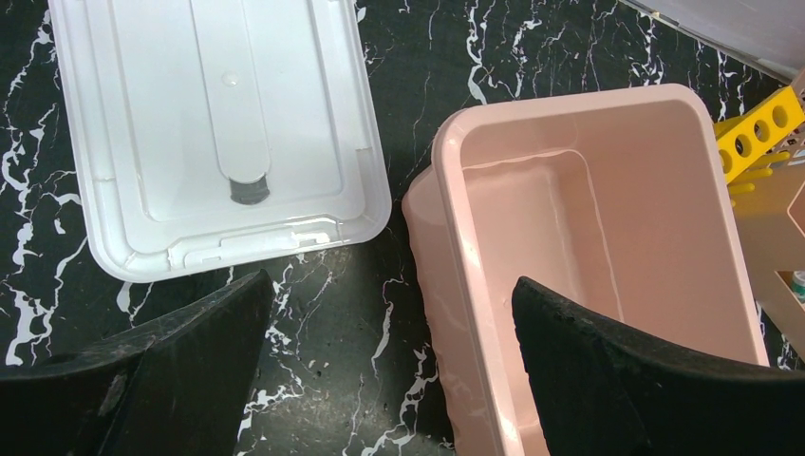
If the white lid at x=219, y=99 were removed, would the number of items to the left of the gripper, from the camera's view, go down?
yes
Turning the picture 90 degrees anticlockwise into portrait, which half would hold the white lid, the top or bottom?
bottom
